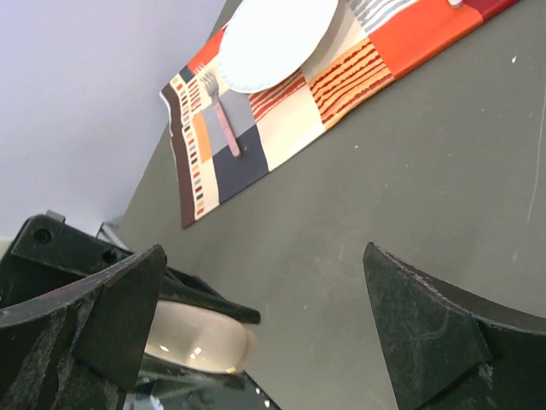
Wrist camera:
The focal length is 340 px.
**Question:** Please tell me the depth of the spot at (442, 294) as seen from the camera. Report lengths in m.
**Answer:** 0.091 m

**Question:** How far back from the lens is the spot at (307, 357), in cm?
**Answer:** 34.0 cm

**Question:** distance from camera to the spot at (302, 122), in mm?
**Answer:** 426 mm

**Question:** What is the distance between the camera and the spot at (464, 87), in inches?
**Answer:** 12.6 in

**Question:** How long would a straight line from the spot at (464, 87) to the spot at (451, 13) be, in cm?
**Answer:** 8.7 cm

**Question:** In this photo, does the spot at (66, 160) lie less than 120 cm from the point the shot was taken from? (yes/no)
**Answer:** Yes

